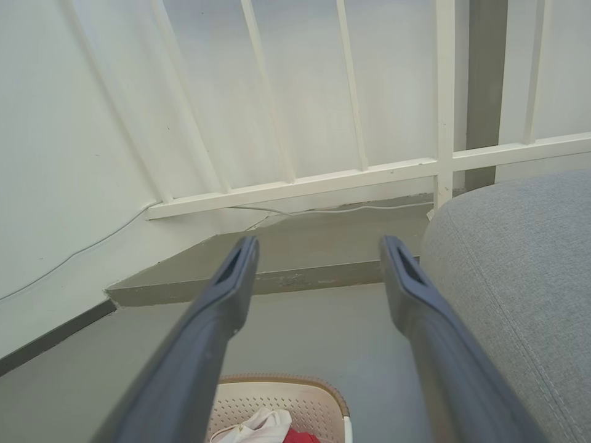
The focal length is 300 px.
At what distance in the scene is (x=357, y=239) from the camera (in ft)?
2.66

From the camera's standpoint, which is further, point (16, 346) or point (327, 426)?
point (16, 346)

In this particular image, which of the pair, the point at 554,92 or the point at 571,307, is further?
the point at 554,92

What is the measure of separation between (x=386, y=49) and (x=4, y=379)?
1.32 meters

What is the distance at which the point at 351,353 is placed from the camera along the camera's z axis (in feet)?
1.96

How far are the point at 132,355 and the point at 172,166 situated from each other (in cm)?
51.8

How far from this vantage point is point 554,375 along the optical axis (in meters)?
0.20

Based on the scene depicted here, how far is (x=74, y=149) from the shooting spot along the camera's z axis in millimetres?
760

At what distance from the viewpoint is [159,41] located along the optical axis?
79.6 centimetres

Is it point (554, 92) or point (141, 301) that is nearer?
point (554, 92)

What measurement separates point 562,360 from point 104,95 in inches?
38.17

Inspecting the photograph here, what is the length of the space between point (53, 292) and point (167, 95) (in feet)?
2.03

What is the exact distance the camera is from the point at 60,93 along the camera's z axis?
71.5cm

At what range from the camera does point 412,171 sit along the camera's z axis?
72.7 cm

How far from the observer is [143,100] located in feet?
2.67

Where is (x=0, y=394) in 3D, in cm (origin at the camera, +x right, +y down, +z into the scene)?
(-73.0, 42.9, 73.2)

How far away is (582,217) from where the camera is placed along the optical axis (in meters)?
0.29

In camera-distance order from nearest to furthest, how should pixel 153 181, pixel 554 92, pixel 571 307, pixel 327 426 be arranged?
pixel 571 307, pixel 327 426, pixel 554 92, pixel 153 181

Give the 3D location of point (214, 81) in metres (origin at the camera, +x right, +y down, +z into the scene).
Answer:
(-0.238, -0.412, 0.892)

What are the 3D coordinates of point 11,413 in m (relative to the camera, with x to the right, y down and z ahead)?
(-0.646, 0.437, 0.672)

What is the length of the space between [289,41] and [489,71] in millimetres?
533

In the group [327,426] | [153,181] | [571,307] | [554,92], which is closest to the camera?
[571,307]

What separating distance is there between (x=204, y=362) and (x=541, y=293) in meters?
0.29
